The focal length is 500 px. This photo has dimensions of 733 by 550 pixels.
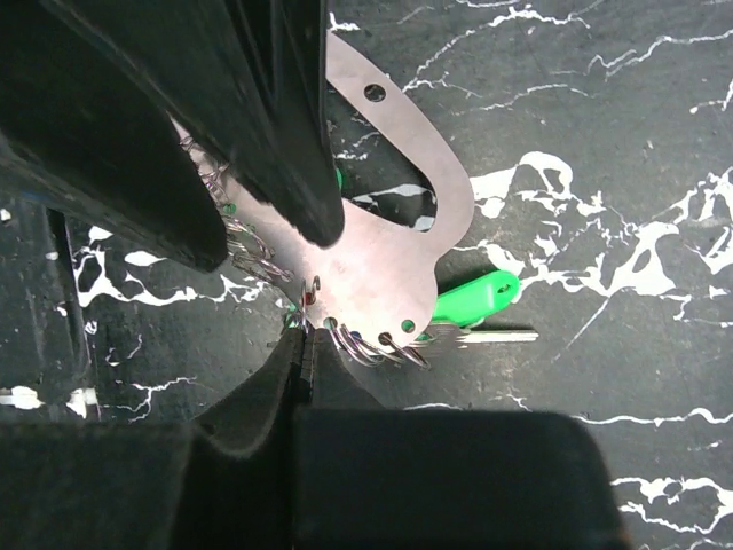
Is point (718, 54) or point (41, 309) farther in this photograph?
point (41, 309)

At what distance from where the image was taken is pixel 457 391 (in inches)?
8.24

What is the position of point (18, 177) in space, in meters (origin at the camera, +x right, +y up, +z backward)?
(-0.059, 0.017, -0.079)

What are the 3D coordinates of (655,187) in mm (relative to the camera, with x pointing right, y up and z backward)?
(106, 32, -190)

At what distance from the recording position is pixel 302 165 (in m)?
0.096

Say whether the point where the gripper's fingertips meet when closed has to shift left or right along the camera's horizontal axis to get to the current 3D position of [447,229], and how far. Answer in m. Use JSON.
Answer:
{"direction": "right", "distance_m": 0.048}

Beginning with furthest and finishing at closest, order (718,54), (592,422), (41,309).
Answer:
(41,309) → (592,422) → (718,54)

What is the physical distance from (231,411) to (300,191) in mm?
43

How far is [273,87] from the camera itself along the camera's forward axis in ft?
0.281

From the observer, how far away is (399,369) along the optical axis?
0.690 ft

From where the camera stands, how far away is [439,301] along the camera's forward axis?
0.639ft

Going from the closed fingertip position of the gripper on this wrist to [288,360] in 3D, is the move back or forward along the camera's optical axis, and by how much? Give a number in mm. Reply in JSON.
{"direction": "back", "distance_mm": 37}

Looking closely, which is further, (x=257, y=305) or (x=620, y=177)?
(x=257, y=305)

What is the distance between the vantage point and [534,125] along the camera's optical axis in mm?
191

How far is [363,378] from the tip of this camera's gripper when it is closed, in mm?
71

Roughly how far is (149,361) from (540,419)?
0.720ft

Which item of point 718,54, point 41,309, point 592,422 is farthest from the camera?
point 41,309

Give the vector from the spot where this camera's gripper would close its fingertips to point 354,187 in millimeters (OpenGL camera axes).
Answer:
(13, 54, -52)

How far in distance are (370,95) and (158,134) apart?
4.16 inches

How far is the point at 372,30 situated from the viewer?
191 mm

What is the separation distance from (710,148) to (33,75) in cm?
21.0

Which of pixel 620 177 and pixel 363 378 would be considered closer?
pixel 620 177

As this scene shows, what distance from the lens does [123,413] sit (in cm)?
22.6

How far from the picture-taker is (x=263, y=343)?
21.4 cm

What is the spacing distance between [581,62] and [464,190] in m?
0.062

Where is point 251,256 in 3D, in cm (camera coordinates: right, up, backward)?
(-3.9, 0.6, -16.7)

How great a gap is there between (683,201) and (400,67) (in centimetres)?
11.6
